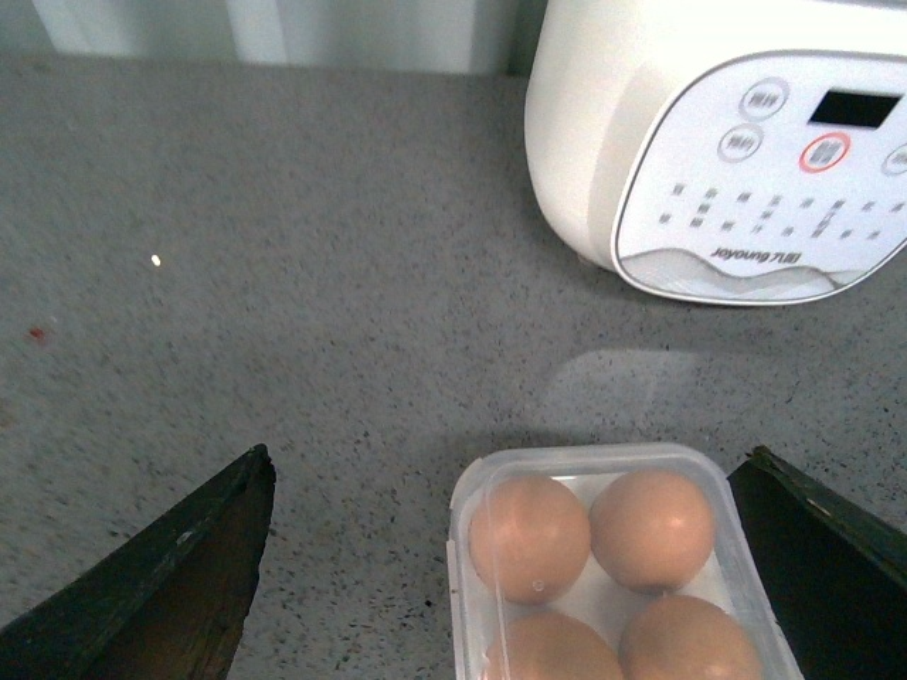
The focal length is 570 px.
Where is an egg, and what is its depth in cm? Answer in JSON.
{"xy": [529, 536], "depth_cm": 17.7}
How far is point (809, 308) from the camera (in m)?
0.34
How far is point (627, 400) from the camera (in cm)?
28.6
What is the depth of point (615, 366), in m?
0.30
